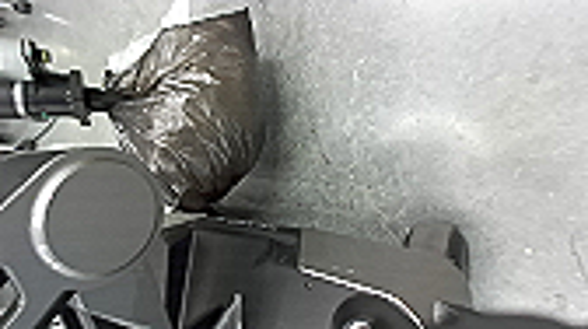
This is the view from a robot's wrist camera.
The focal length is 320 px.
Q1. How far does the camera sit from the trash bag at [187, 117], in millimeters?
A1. 494 mm.

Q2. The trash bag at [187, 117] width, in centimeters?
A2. I'd put it at 22.2 cm.

